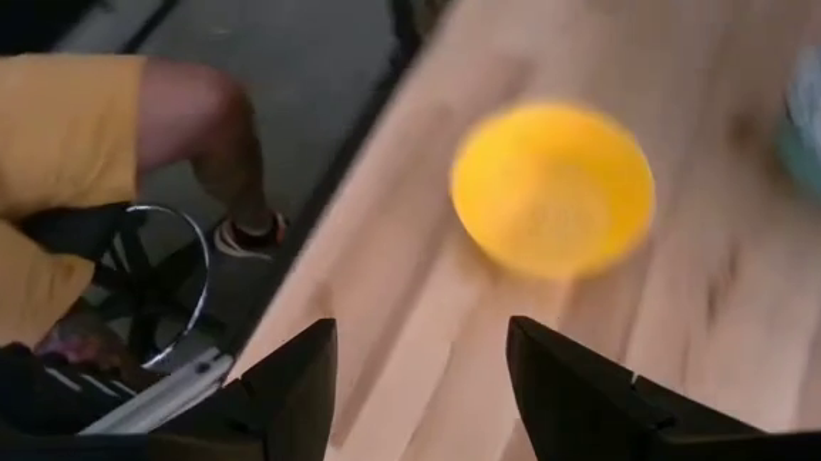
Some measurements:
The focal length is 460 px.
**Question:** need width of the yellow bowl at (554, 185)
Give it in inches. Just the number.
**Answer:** 4.7

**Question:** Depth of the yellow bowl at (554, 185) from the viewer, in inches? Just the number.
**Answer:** 12.9

